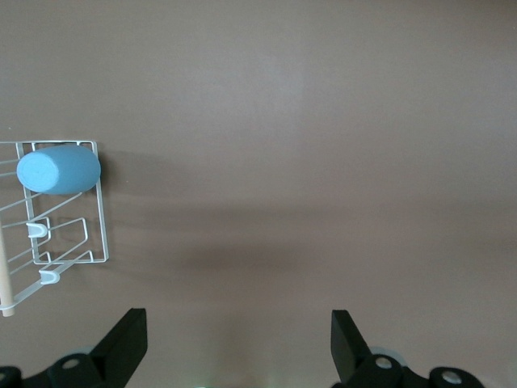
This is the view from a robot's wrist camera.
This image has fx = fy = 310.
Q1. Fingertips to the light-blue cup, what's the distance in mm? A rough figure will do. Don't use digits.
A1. three hundred eighty-three millimetres

